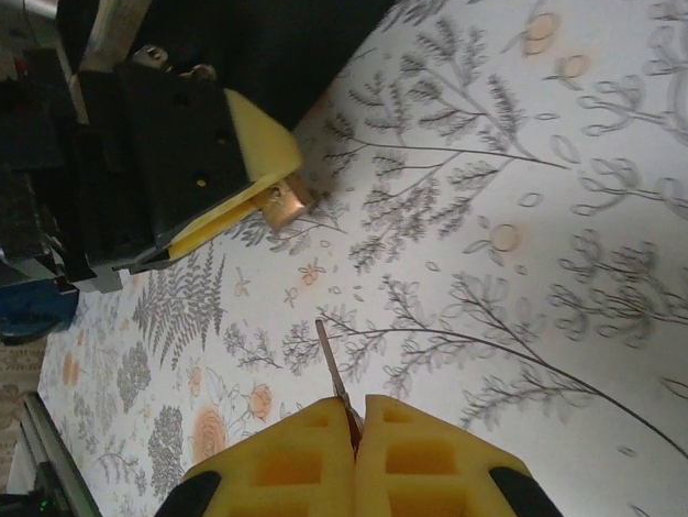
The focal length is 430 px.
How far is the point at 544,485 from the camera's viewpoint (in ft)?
0.377

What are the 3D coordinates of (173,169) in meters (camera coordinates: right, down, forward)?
(-0.055, -0.029, 0.139)

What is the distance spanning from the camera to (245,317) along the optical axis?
238 millimetres

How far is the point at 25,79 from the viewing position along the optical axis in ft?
0.405

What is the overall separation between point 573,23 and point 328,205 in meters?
0.116

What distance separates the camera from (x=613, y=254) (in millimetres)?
112

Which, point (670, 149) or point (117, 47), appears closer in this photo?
point (670, 149)

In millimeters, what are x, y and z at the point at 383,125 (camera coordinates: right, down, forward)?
(17, -57, 183)

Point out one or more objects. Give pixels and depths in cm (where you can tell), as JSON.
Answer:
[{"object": "brass padlock", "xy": [288, 206], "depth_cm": 18.0}, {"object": "silver key", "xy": [329, 352]}]

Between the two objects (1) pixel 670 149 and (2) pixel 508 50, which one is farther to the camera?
(2) pixel 508 50

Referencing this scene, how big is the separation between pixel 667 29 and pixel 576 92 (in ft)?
0.080

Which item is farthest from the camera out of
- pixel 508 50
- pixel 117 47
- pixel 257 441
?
pixel 117 47

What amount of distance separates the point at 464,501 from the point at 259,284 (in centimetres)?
18.6

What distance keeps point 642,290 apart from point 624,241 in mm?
13

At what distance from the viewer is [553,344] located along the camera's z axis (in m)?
0.119

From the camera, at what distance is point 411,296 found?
15.8 cm

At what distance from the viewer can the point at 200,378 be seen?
26.4 centimetres

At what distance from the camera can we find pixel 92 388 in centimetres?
42.2
